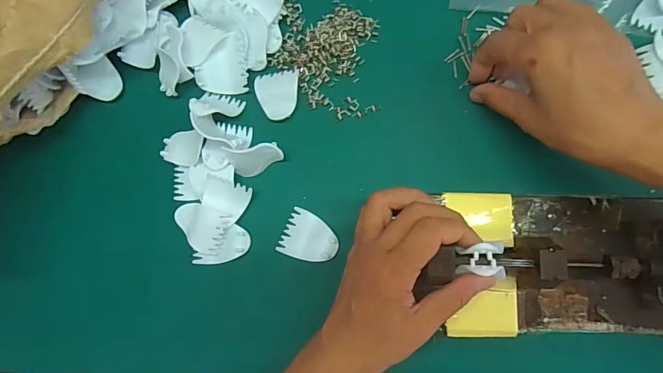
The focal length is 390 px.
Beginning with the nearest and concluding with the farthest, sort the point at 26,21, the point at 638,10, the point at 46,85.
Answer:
the point at 26,21 → the point at 638,10 → the point at 46,85

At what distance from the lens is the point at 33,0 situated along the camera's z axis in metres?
0.280

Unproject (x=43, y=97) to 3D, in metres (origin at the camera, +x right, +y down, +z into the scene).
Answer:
(-0.261, -0.080, 0.357)

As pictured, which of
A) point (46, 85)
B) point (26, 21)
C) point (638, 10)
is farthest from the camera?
point (46, 85)

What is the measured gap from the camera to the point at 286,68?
35.0 centimetres

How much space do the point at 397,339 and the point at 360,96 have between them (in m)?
0.197

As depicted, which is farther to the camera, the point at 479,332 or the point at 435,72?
the point at 435,72

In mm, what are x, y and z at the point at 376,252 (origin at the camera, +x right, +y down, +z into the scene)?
(30, 45, 267)

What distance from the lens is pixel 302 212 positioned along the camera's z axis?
12.91 inches

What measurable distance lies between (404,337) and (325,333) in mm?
56

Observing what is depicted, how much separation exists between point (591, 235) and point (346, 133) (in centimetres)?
20.5

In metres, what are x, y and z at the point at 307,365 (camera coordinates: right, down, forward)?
(-0.017, 0.129, 0.283)

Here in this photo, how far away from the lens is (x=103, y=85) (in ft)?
1.176

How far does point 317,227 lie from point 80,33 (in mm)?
239

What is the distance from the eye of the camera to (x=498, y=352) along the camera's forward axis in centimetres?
29.7

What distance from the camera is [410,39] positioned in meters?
0.343

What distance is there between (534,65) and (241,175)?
0.766ft

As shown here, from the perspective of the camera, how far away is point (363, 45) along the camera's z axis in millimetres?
345

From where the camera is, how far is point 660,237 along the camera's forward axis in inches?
10.57

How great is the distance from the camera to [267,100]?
0.346m

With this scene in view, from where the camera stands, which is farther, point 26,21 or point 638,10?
point 638,10

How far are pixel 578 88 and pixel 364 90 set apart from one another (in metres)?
0.162

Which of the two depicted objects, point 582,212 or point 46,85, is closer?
point 582,212
